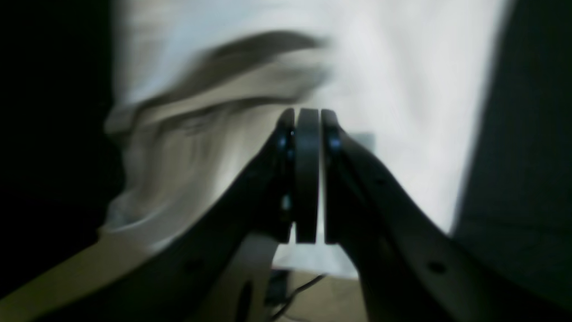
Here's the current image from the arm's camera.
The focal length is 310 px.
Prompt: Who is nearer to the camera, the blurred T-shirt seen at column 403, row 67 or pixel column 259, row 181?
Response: Pixel column 259, row 181.

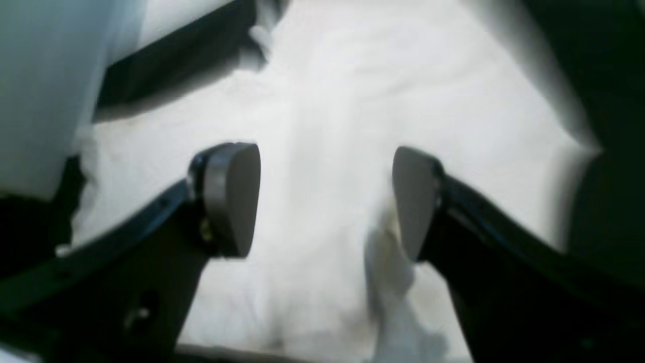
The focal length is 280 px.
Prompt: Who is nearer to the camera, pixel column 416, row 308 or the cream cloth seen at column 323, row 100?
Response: Pixel column 416, row 308.

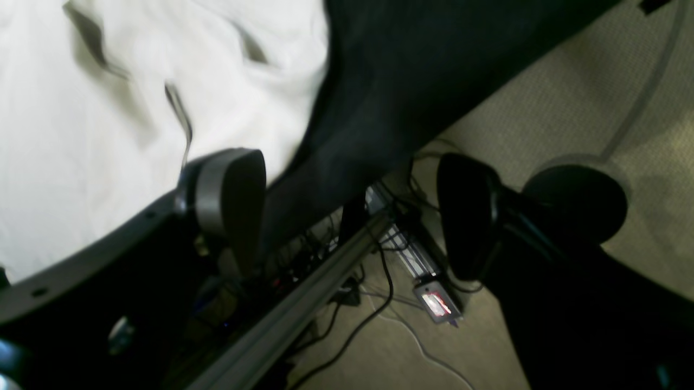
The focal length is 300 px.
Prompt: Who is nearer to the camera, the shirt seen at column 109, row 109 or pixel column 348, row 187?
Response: Pixel column 348, row 187.

